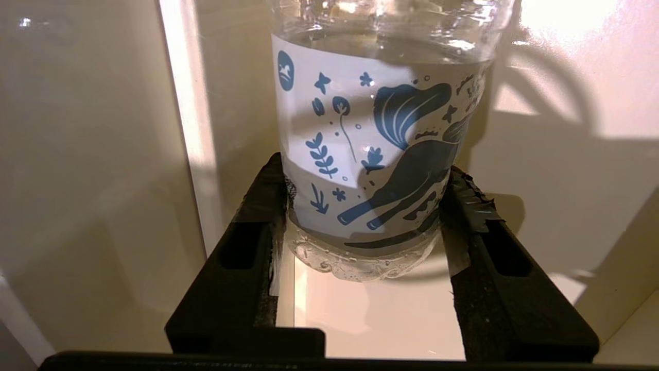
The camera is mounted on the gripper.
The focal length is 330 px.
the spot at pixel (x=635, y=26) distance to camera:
9.7 centimetres
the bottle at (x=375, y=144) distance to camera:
8.4 centimetres
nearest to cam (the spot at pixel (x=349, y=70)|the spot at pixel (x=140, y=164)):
the spot at pixel (x=349, y=70)
